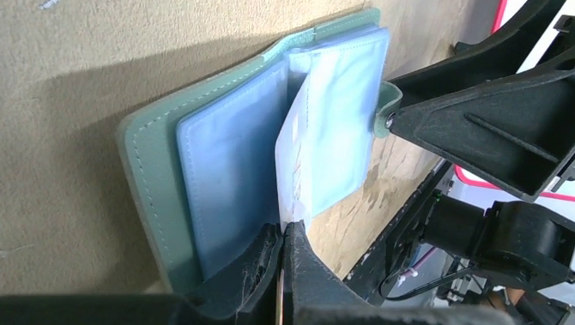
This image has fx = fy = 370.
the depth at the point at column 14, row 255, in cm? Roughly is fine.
roughly 9 cm
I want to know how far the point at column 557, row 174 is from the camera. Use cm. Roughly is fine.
roughly 18 cm
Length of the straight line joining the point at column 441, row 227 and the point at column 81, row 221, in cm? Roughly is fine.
roughly 39 cm
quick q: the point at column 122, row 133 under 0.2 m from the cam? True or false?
true
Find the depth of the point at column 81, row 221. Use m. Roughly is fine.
roughly 0.10 m
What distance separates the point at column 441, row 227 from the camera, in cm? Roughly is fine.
roughly 41 cm
